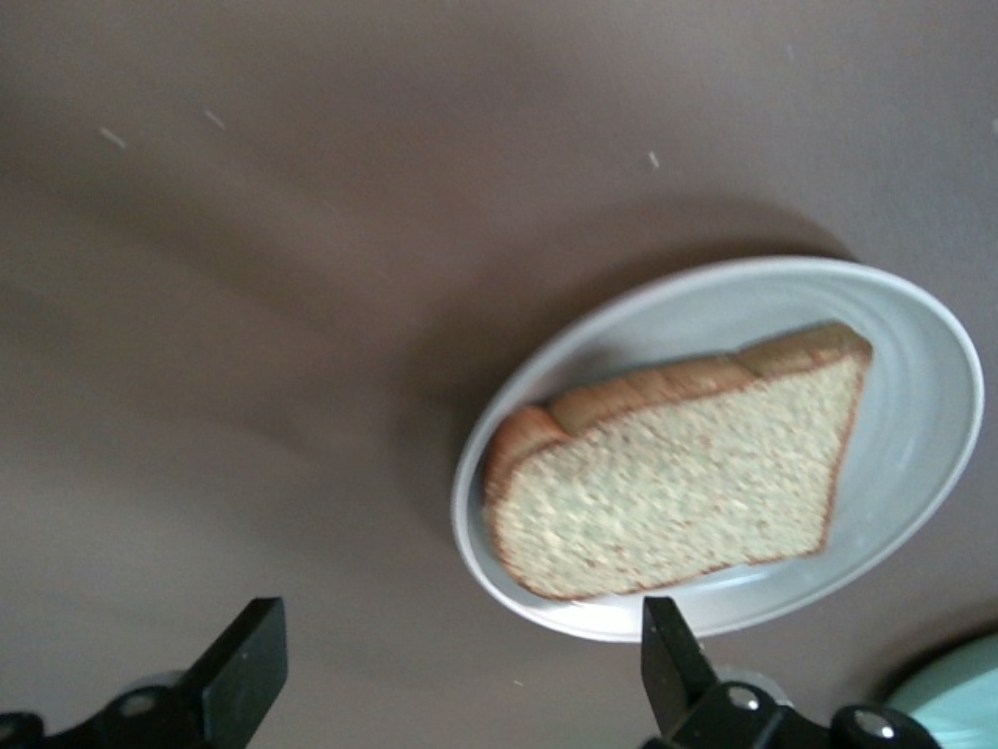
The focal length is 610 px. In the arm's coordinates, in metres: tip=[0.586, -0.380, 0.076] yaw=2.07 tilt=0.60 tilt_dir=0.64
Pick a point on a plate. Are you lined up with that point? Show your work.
Plate: at (920, 412)
Where the gripper would land if it went straight down: (454, 413)
Error right in the picture ≈ 0.180 m
Error up in the picture ≈ -0.006 m
Picture right, in the arm's axes = (cos(yaw), sin(yaw)) = (cos(2.07), sin(2.07)) = (-0.479, 0.878)
Picture up, in the arm's axes = (-sin(yaw), cos(yaw)) = (-0.878, -0.479)
Move = error right * picture right + error up * picture up = 0.180 * (-0.479, 0.878) + (-0.006) * (-0.878, -0.479) = (-0.081, 0.161) m
New position = tip + move = (0.586, -0.380) + (-0.081, 0.161) = (0.505, -0.219) m
Distance to move = sqrt((-0.081)^2 + 0.161^2) = 0.180 m
Lined up (within 0.02 m)? 0.180 >= 0.02, so no
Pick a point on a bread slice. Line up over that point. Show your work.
Bread slice: at (666, 475)
Where the gripper would land if it went straight down: (454, 413)
Error right in the picture ≈ 0.076 m
Error up in the picture ≈ -0.017 m
Picture right, in the arm's axes = (cos(yaw), sin(yaw)) = (cos(2.07), sin(2.07)) = (-0.479, 0.878)
Picture up, in the arm's axes = (-sin(yaw), cos(yaw)) = (-0.878, -0.479)
Move = error right * picture right + error up * picture up = 0.076 * (-0.479, 0.878) + (-0.017) * (-0.878, -0.479) = (-0.021, 0.075) m
New position = tip + move = (0.586, -0.380) + (-0.021, 0.075) = (0.565, -0.305) m
Distance to move = sqrt((-0.021)^2 + 0.075^2) = 0.078 m
Lined up before the move (within 0.02 m)? 0.078 >= 0.02, so no
